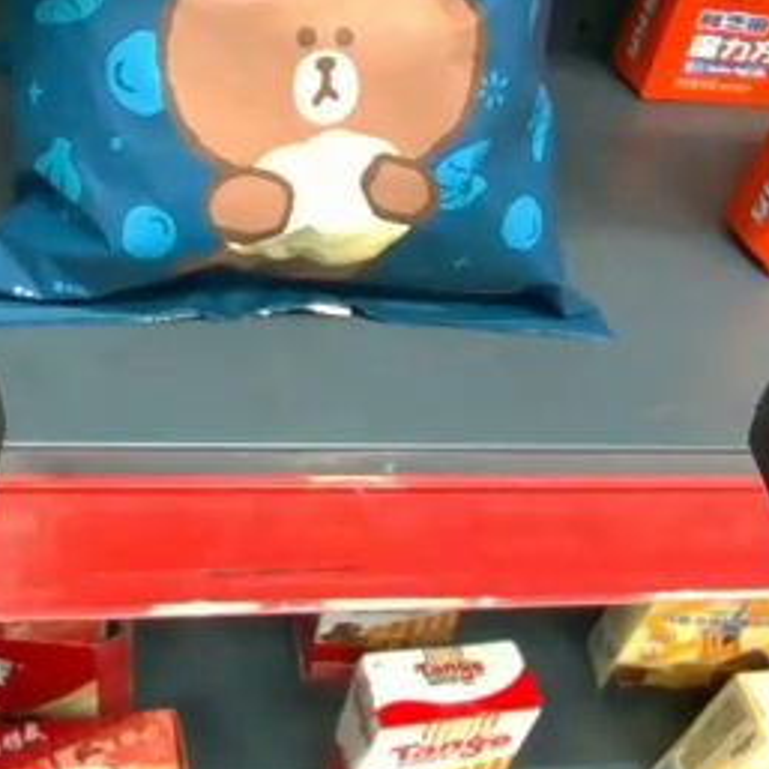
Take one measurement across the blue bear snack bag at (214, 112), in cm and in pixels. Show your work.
Real size ≈ 16.8 cm
Endpoints: (15, 111), (550, 116)
Apparent size = √((550 − 15)² + (116 − 111)²) = 535 px
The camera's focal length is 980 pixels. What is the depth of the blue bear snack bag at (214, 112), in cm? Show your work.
Depth = focal length × real size / apparent size = 980 × 16.8 / 535 = 30.8 cm
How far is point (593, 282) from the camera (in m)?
0.370
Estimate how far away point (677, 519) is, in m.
0.306
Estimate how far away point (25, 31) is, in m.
0.282
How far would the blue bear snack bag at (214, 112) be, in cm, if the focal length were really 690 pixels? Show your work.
Depth = focal length × real size / apparent size = 690 × 16.8 / 535 = 21.7 cm
